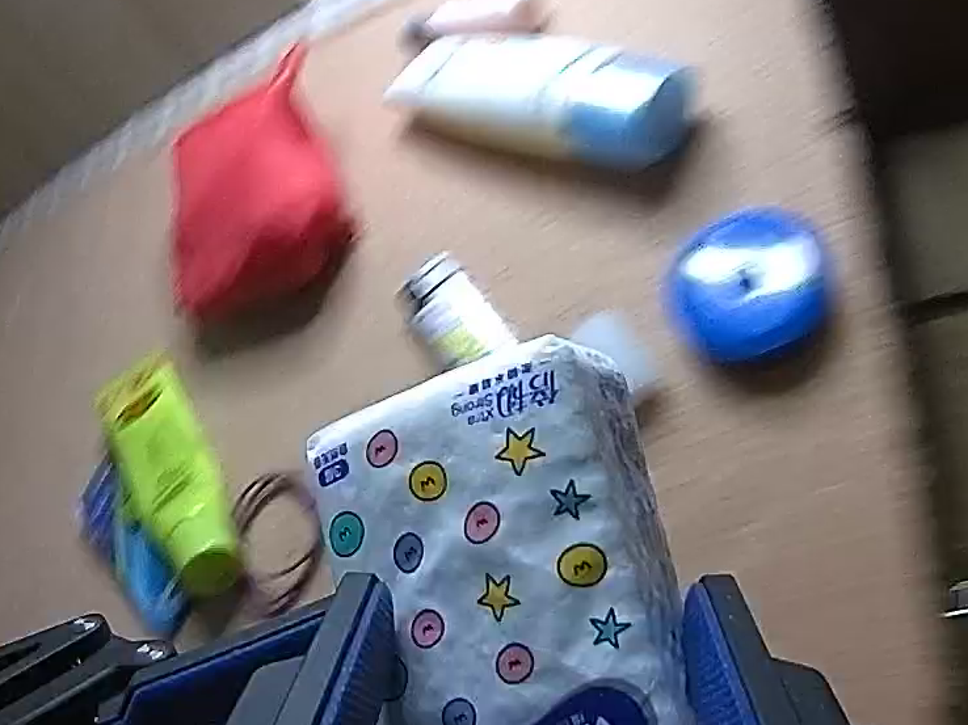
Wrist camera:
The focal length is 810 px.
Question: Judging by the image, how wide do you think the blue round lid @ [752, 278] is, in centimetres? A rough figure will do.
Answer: 5 cm.

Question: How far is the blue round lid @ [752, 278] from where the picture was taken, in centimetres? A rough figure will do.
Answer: 23 cm.

